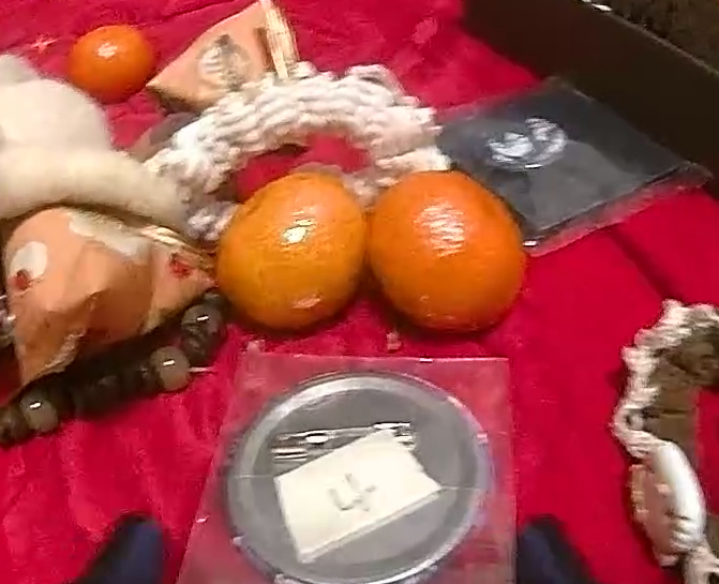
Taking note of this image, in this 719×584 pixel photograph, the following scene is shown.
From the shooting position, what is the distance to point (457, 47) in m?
0.268

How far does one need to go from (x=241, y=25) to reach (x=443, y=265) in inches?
4.88

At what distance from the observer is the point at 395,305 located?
149mm

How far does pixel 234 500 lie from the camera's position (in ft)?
0.404

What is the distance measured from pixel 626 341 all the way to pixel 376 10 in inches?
8.87

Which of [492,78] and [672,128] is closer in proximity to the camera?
[672,128]

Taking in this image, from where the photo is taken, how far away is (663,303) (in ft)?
0.511

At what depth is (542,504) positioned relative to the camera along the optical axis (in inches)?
4.69

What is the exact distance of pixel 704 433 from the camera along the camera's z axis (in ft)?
0.416

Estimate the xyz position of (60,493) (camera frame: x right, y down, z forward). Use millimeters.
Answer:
(-63, 42, 124)

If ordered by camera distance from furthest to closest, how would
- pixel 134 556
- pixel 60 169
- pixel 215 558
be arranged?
pixel 60 169
pixel 215 558
pixel 134 556

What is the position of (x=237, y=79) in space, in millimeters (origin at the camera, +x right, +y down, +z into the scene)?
(-39, -70, 204)

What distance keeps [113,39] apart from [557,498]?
25.2 centimetres

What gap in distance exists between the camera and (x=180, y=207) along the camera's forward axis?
163 millimetres

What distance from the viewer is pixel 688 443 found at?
0.396 feet

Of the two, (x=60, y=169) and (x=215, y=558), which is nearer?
(x=215, y=558)

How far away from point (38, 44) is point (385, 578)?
1.158 ft

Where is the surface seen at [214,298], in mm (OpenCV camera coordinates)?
(-36, 1, 162)

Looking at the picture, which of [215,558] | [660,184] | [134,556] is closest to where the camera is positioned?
[134,556]

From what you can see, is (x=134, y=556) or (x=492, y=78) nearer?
(x=134, y=556)

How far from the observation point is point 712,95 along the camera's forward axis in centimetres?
17.2

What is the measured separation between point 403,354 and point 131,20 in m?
0.285

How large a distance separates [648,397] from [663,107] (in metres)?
0.114
